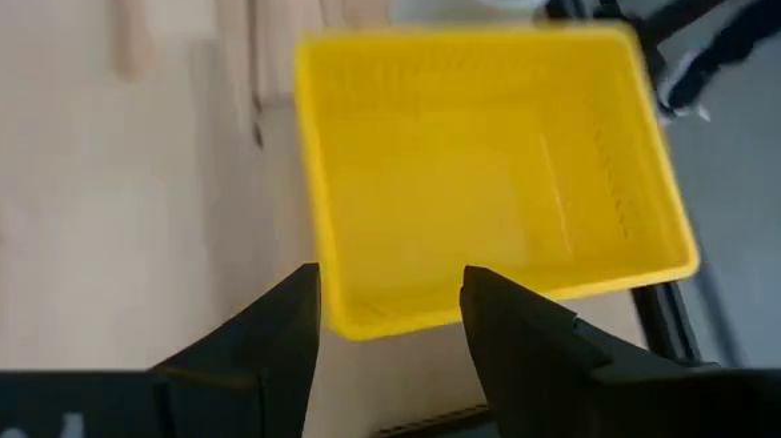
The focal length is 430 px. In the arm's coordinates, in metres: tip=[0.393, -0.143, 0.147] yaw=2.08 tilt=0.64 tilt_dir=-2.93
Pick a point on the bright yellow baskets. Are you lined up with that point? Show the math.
Bright yellow baskets: at (485, 176)
Spot straight below the gripper: (319, 299)
Gap right in the picture ~ 0.084 m
Gap up in the picture ~ 0.065 m
Picture right, in the arm's axes = (cos(yaw), sin(yaw)) = (cos(2.08), sin(2.08)) = (-0.487, 0.873)
Picture up, in the arm's axes = (-sin(yaw), cos(yaw)) = (-0.873, -0.487)
Move = gap right * picture right + gap up * picture up = 0.084 * (-0.487, 0.873) + 0.065 * (-0.873, -0.487) = (-0.098, 0.042) m
New position = tip + move = (0.393, -0.143) + (-0.098, 0.042) = (0.295, -0.101) m
Length of the move = sqrt((-0.098)**2 + 0.042**2) = 0.107 m
Lined up (within 0.02 m)? 0.107 >= 0.02, so no
